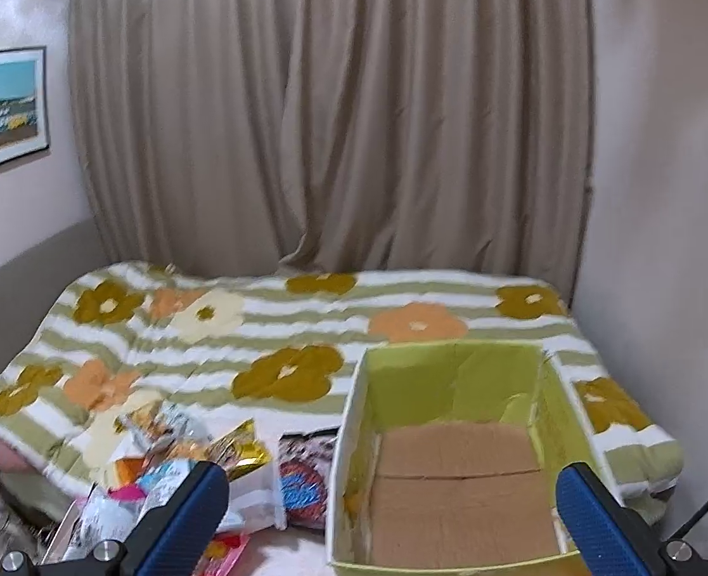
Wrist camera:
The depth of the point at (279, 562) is 32.5 cm.
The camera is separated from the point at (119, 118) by 144.5 cm.
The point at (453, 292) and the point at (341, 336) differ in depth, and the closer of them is the point at (341, 336).
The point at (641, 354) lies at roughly 87.6 cm from the camera.
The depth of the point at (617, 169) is 101.5 cm.
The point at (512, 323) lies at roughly 108.0 cm from the camera.
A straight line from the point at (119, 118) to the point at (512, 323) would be 184.3 cm long.
